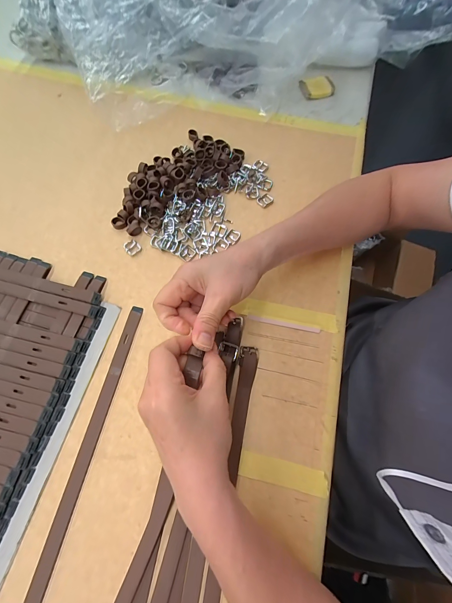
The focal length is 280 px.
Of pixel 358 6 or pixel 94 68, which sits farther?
pixel 358 6

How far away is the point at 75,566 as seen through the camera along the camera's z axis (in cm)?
27.5

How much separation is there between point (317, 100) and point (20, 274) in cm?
55.7

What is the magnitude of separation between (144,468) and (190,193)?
0.358m

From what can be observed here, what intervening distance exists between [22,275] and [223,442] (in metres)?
0.328

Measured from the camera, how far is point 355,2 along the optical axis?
44.1 cm

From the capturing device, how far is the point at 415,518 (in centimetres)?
16.2

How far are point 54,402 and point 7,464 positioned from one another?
0.070 meters

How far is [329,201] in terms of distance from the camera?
13.22 inches

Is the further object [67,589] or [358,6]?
[358,6]

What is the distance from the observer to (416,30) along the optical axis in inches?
18.14

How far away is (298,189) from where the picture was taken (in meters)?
0.443

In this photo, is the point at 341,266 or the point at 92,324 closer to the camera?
the point at 92,324

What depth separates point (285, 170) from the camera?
0.449 m

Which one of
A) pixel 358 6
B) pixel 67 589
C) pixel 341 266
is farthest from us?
pixel 358 6

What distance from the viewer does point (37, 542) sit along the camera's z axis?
0.278 meters

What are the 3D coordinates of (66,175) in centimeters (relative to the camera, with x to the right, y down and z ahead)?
(-24.8, -19.5, 42.8)

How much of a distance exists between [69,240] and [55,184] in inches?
4.14

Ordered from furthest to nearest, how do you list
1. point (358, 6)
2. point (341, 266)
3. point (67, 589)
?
point (358, 6) → point (341, 266) → point (67, 589)

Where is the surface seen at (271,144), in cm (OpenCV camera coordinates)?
(7.6, -26.5, 47.0)

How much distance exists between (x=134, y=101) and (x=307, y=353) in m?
0.504

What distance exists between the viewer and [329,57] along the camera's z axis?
493mm

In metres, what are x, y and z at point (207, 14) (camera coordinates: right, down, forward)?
(-0.028, -0.433, 0.416)
